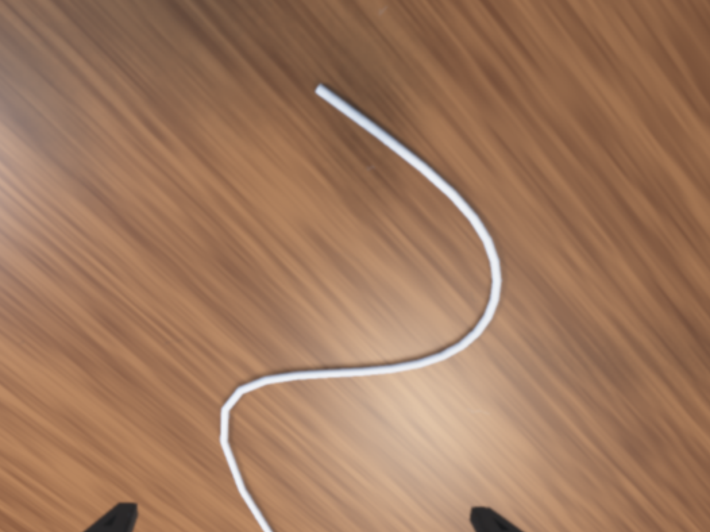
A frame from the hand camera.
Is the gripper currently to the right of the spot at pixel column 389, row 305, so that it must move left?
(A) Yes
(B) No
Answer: (B) No
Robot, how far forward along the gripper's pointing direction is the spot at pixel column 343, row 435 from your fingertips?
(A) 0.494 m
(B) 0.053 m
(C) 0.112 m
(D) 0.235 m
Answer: (C) 0.112 m
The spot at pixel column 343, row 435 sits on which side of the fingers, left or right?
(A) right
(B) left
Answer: (A) right
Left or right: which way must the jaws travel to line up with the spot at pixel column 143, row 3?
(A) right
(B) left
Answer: (B) left
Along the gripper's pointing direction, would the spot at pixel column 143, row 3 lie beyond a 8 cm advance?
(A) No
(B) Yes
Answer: (B) Yes
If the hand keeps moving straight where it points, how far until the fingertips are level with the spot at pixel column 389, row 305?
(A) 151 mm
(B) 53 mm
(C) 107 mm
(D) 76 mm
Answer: (C) 107 mm
